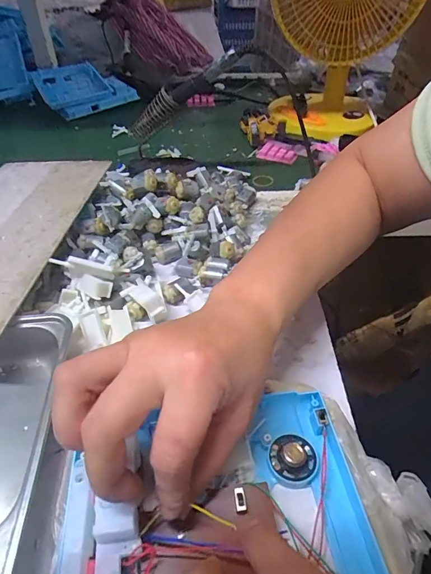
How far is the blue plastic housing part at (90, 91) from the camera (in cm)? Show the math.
Opposite edges: (51, 109), (134, 89)
Real size ≈ 17.6 cm
Size in pixels = sqrt((134 - 51)^2 + (109 - 89)^2) = 85 px
Focal length ≈ 380 px
Distance = focal length * real size / size in pixels = 380 * 17.6 / 85 = 78.7 cm
